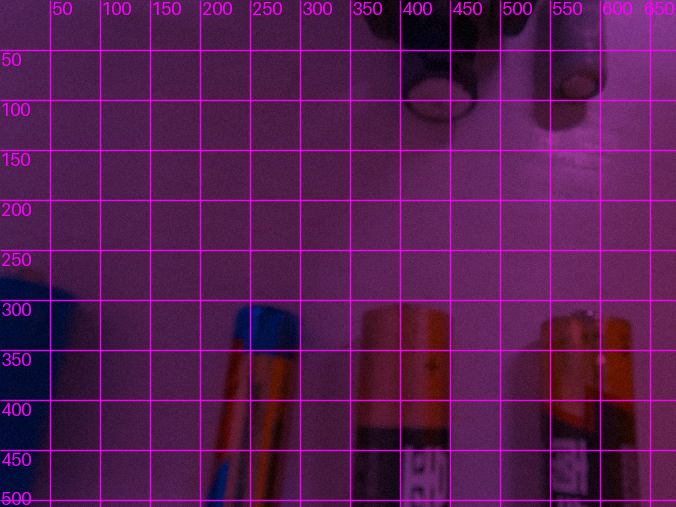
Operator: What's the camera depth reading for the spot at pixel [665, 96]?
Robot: Around 86 millimeters
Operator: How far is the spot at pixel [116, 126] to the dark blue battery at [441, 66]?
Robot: Around 57 millimeters
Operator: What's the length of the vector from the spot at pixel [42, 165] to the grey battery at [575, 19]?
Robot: Around 94 millimeters
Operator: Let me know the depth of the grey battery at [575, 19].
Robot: Around 83 millimeters
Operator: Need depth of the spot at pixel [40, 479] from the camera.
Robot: Around 82 millimeters
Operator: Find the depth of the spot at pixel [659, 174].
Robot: Around 81 millimeters
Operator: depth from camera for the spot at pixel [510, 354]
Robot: Around 76 millimeters
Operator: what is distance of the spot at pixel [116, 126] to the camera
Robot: Around 98 millimeters
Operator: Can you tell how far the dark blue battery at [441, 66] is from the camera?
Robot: Around 80 millimeters
